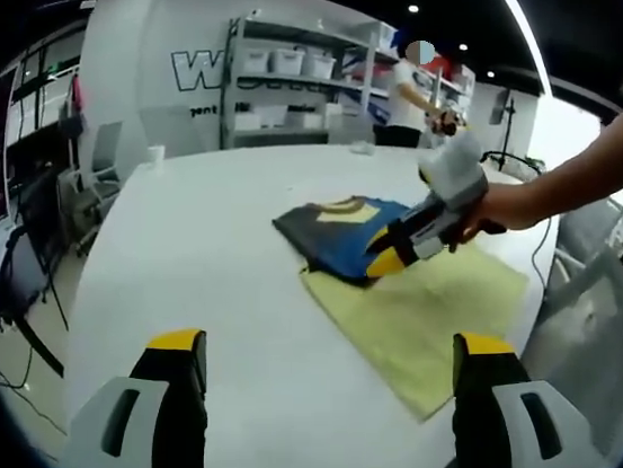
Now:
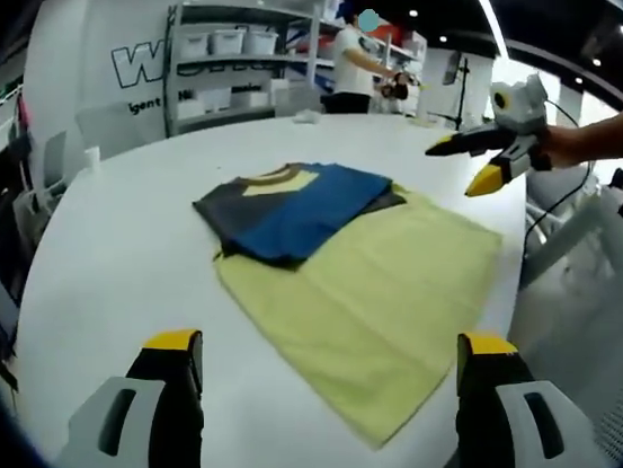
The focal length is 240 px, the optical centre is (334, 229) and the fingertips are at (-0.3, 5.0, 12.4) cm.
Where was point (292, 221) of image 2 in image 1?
[362, 248]
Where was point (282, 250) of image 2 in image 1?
[357, 271]
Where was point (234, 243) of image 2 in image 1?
[318, 260]
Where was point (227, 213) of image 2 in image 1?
[307, 234]
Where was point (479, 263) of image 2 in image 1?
[508, 297]
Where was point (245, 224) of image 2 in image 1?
[324, 246]
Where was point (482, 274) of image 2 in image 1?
[509, 306]
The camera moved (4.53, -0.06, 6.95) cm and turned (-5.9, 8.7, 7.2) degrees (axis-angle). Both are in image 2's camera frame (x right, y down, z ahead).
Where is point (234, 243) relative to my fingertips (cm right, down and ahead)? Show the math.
In image 1: (318, 260)
Lens distortion: too large to triangulate
Estimated depth ≈ 25.7 cm
Right of the camera ≈ -11.4 cm
Down from the camera ≈ 1.5 cm
From the fingertips = (right, down, depth) - fingertips = (-11.4, 1.5, 25.7) - (-0.3, 5.0, 12.4) = (-11.1, -3.5, 13.3) cm
Would the fingertips close on that exact spot? no
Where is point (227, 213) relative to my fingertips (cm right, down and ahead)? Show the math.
In image 1: (307, 234)
Lens distortion: too large to triangulate
Estimated depth ≈ 31.6 cm
Right of the camera ≈ -15.3 cm
Down from the camera ≈ -2.3 cm
From the fingertips = (right, down, depth) - fingertips = (-15.3, -2.3, 31.6) - (-0.3, 5.0, 12.4) = (-15.0, -7.3, 19.2) cm
Would the fingertips close on that exact spot? no
